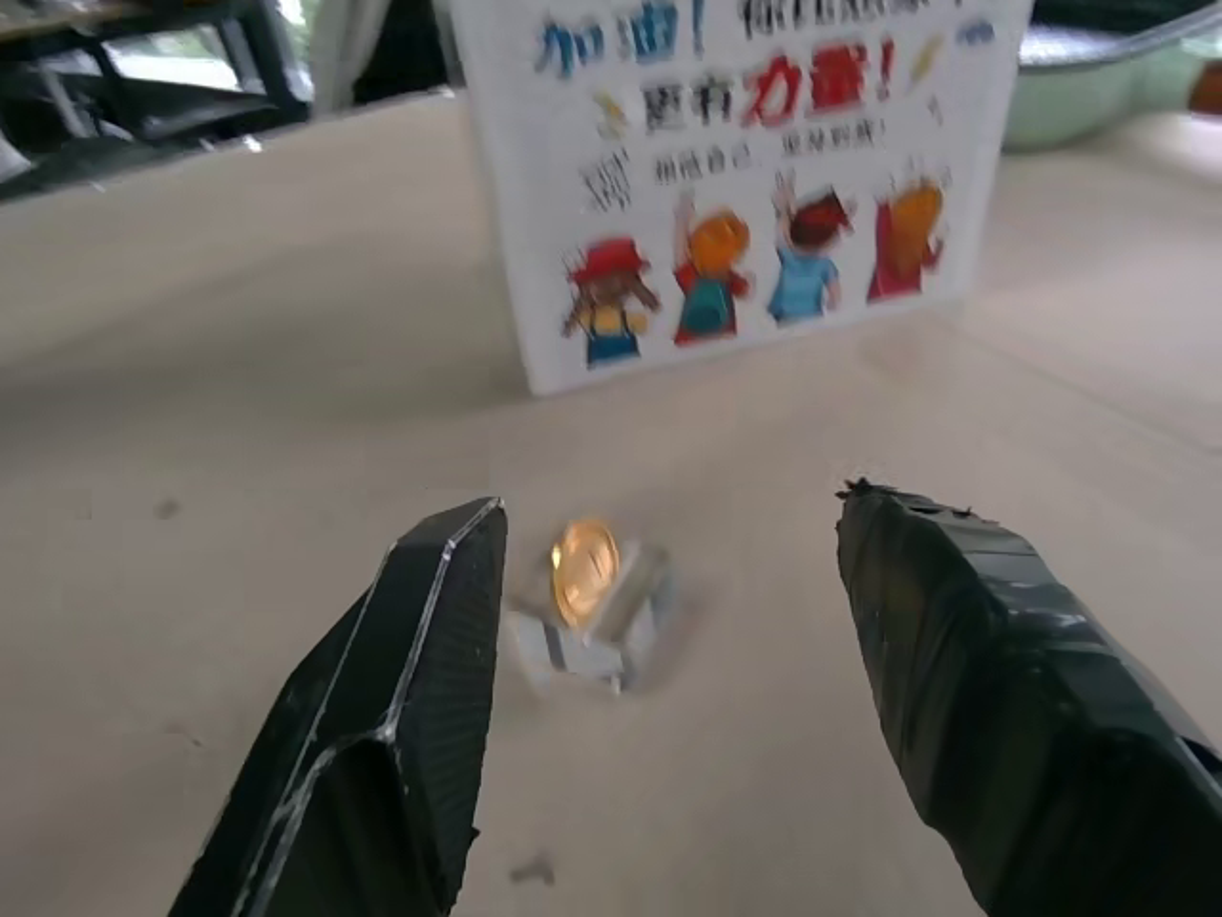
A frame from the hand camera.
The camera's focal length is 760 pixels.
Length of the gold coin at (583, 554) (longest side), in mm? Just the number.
24

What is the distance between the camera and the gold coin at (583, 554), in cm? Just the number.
17.2

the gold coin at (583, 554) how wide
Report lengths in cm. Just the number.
1.5

